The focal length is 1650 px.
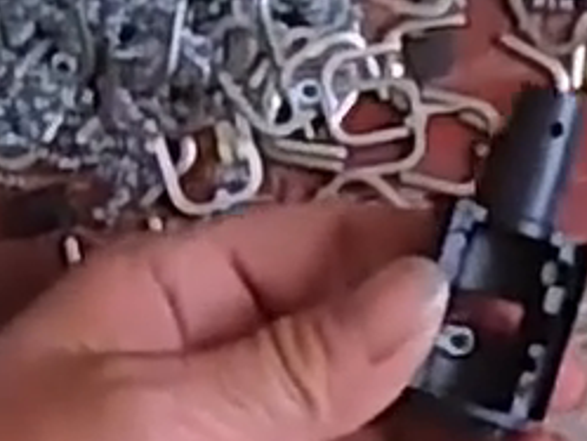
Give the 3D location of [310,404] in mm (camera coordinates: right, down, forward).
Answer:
(2, 26, 236)

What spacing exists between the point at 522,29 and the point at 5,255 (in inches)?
4.17

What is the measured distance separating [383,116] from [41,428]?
4.43 inches

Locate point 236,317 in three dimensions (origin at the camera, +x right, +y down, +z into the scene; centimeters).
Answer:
(-0.9, 1.5, 25.9)

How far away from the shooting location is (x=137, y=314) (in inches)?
9.95

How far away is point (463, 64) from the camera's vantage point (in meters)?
0.313

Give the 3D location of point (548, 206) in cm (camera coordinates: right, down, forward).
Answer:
(3.9, -0.2, 25.0)

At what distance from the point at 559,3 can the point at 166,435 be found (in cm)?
13.1

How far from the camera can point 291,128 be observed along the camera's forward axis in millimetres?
309

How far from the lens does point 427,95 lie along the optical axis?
0.312 metres

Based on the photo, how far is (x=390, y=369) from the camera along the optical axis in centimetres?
23.8

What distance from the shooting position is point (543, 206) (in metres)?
0.250

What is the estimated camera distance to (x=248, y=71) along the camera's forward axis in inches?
12.09

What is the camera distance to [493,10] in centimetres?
31.5

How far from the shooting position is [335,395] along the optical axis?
237mm
